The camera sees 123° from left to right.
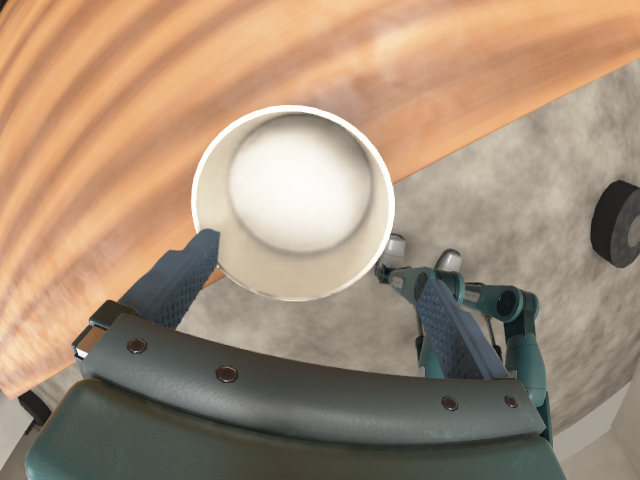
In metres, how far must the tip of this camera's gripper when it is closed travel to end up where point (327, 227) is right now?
0.06

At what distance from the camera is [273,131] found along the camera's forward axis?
0.580 ft

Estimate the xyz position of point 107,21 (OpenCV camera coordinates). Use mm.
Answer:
(-161, -166, 141)

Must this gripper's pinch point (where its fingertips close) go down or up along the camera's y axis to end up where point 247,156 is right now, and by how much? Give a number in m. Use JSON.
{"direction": "up", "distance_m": 0.070}

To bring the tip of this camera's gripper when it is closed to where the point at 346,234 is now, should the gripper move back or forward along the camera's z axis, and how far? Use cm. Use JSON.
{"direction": "forward", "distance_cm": 5.1}

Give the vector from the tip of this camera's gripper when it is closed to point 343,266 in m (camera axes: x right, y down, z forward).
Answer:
(0.012, -0.001, 0.020)

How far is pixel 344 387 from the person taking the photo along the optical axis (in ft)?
0.19

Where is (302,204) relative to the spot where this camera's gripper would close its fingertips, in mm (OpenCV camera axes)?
(-14, -40, 43)

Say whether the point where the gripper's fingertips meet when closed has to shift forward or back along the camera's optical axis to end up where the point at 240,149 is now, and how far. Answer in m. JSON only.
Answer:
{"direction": "forward", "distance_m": 0.029}

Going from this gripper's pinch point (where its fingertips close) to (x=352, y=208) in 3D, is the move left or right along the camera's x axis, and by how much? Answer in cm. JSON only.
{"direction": "right", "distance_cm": 1.9}

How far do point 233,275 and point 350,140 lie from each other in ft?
0.35

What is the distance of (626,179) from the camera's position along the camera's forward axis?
3.149ft

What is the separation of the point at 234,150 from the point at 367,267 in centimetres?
10.7

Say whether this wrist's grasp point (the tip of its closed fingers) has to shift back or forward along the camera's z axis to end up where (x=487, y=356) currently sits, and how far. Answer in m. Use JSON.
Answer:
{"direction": "back", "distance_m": 0.056}

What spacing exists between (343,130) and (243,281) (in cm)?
10.7

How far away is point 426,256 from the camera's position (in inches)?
45.32

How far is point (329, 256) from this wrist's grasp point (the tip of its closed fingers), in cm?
4.4

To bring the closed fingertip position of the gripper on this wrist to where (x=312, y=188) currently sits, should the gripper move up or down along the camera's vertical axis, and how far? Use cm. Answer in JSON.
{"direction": "up", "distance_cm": 5.0}

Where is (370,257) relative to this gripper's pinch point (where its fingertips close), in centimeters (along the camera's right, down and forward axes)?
(2.4, -0.8, 0.0)

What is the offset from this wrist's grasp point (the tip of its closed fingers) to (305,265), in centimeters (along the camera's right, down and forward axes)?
(-1.1, 0.0, 4.0)
